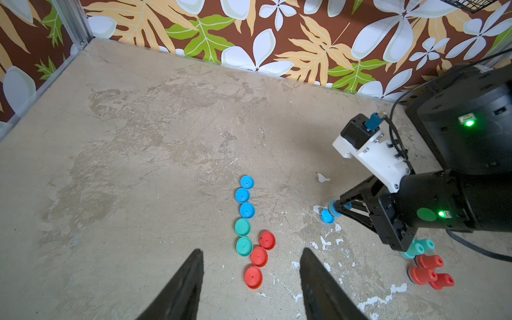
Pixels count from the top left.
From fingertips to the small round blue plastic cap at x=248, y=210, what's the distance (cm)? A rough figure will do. Distance is 22 centimetres.
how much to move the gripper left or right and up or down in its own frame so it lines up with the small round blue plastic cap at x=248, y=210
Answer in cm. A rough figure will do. Move the gripper 1 centimetre to the left and 13 centimetres down.
